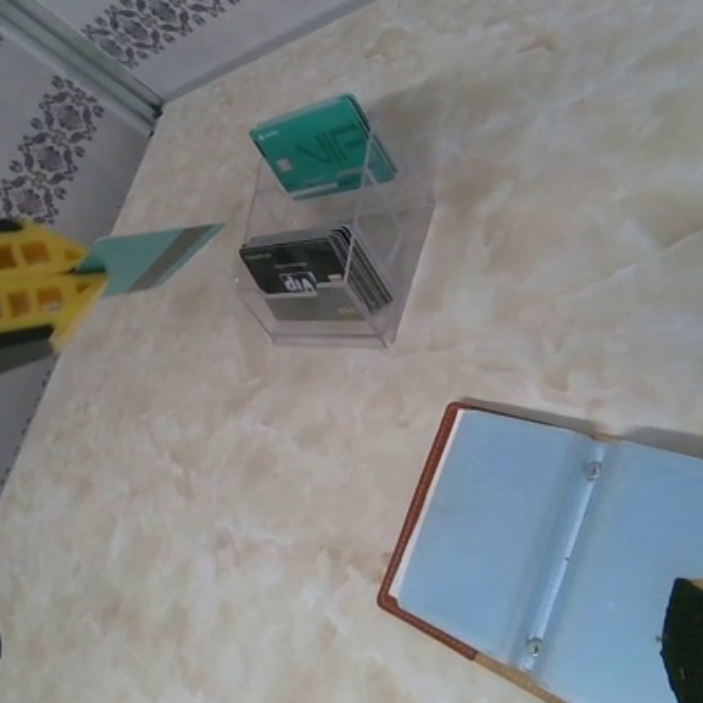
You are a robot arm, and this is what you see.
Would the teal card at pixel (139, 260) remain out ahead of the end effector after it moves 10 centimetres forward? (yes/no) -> yes
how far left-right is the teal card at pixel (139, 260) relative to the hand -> left 7.9 centimetres
